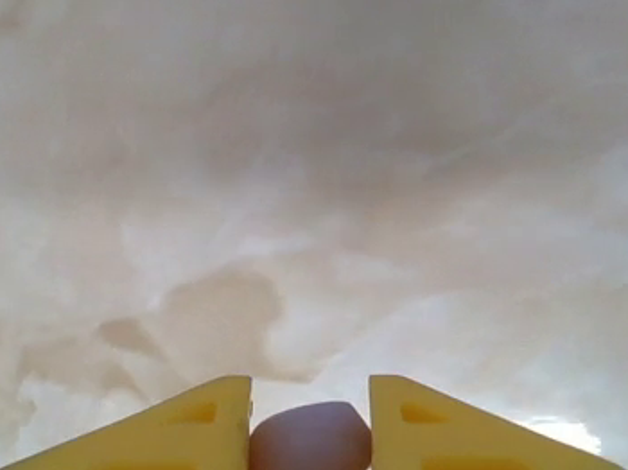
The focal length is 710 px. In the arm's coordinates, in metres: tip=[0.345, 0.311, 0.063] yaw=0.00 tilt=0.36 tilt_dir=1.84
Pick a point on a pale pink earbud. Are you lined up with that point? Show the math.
Pale pink earbud: pixel (307, 452)
Going straight down, the gripper lands at: (311, 414)
Gap right in the image ≈ -0.001 m
Gap up in the image ≈ -0.003 m
Image right, in the arm's axes = (cos(yaw), sin(yaw)) = (cos(0.00), sin(0.00)) = (1.000, 0.000)
Image up, in the arm's axes = (-sin(yaw), cos(yaw)) = (0.000, 1.000)
Move = gap right * image right + gap up * image up = -0.001 * (1.000, 0.000) + (-0.003) * (0.000, 1.000) = (-0.001, -0.003) m
Goal = tip + move = (0.345, 0.311) + (-0.001, -0.003) = (0.344, 0.308) m
Length of the move = sqrt((-0.001)^2 + (-0.003)^2) = 0.003 m
Lined up (within 0.02 m)? 0.003 < 0.02, so yes
